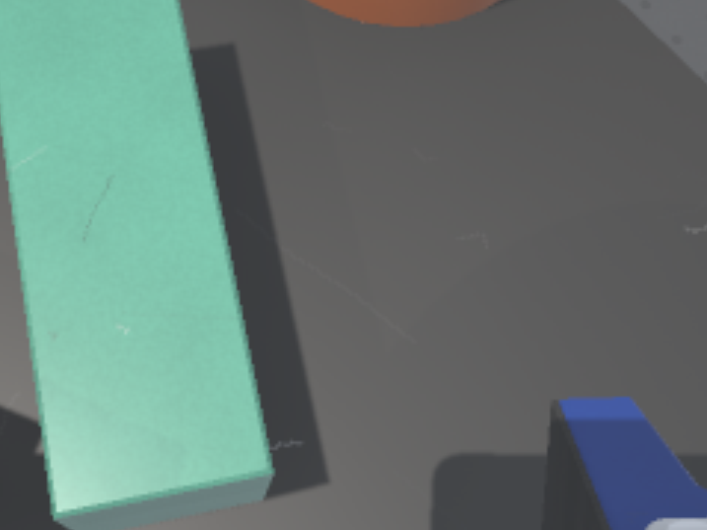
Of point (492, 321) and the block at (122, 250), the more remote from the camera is point (492, 321).
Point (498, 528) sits 0.168 m from the camera.
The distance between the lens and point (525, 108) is 0.190 m.
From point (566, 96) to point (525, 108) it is 0.008 m.
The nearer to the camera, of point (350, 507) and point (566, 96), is point (350, 507).
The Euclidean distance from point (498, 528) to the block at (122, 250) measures 0.072 m.
